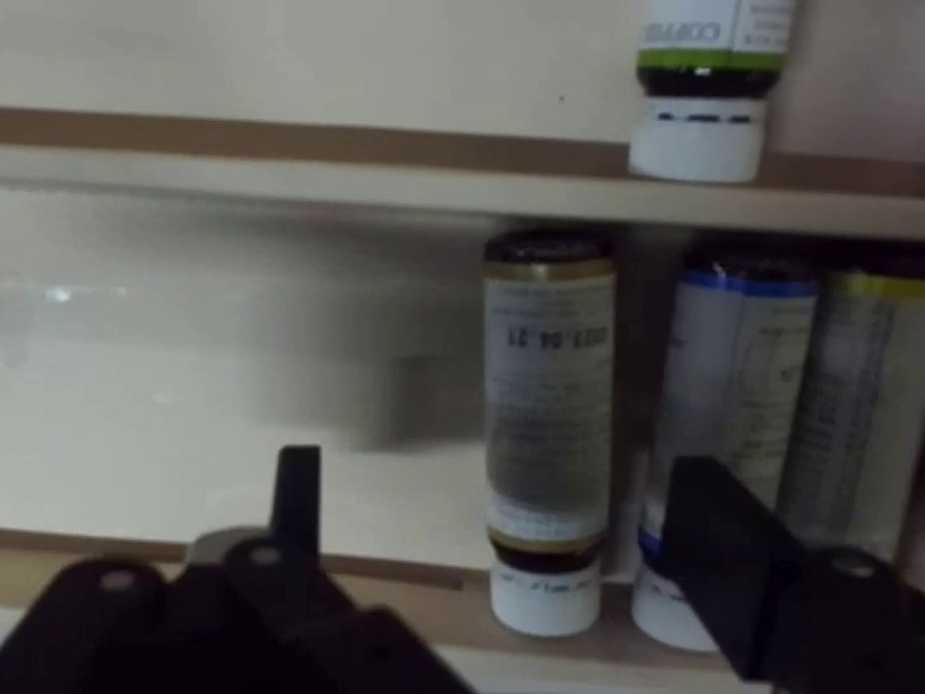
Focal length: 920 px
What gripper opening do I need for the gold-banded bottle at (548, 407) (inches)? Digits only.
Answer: 0.9
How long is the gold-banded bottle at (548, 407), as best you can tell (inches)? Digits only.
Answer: 3.2
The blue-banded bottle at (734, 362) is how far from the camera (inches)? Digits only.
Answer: 6.5
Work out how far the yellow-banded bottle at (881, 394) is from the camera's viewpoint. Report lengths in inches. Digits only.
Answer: 6.5
